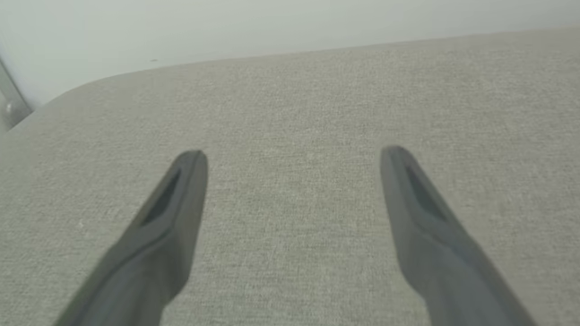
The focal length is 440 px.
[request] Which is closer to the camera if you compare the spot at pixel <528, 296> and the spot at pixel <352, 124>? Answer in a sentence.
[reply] It looks like the spot at pixel <528, 296> is nearer.
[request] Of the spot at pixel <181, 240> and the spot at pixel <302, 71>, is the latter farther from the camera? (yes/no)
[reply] Yes.
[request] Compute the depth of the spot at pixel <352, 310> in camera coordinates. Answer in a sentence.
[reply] The depth is 19.6 cm.
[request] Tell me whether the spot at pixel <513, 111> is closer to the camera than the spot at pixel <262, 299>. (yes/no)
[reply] No.
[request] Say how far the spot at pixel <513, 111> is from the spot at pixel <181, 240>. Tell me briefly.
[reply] roughly 25.9 cm
